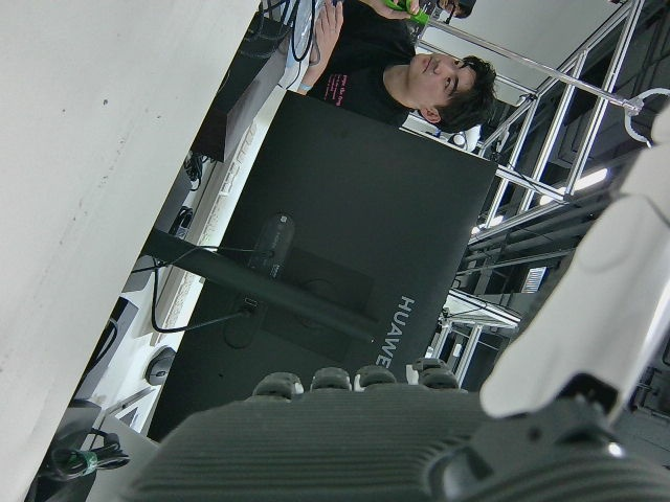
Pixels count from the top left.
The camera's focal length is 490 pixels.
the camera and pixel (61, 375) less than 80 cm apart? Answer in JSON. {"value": true}
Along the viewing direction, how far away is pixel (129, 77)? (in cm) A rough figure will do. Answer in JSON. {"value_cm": 33}
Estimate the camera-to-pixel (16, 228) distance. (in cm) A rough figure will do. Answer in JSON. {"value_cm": 28}
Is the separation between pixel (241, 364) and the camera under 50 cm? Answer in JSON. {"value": false}
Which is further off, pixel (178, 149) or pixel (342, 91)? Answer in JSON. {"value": "pixel (342, 91)"}
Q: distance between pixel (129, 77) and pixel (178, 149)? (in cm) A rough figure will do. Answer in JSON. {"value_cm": 13}
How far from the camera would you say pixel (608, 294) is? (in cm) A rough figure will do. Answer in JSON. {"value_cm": 8}
